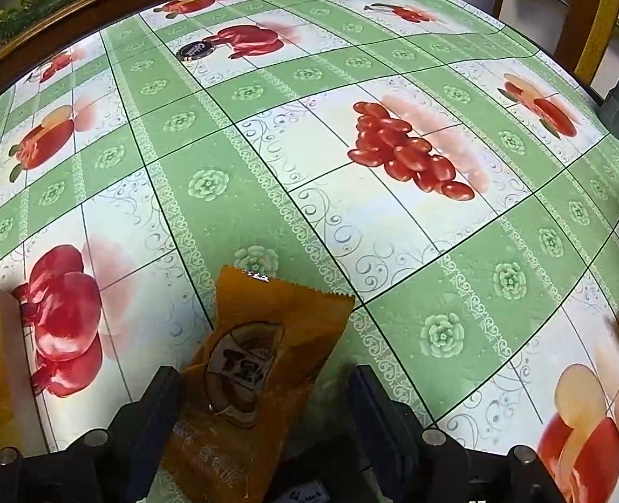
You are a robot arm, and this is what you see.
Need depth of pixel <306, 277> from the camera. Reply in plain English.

Relative to the camera, pixel <306, 277> sits at a depth of 144 mm.

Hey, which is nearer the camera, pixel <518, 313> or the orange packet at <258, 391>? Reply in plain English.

Between pixel <518, 313> and the orange packet at <258, 391>, the one that comes first in depth is the orange packet at <258, 391>.

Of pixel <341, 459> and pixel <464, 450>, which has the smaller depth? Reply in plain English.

Comparing pixel <341, 459> with pixel <464, 450>, the nearer to the camera is pixel <464, 450>.

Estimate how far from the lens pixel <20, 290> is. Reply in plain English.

Pixel <20, 290> lies at roughly 138 mm from the camera.

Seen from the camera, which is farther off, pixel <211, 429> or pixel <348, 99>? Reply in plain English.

As for pixel <211, 429> and pixel <348, 99>, the farther away is pixel <348, 99>.

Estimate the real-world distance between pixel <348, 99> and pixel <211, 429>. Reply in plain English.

The straight-line distance between pixel <348, 99> and pixel <211, 429> is 208 mm.

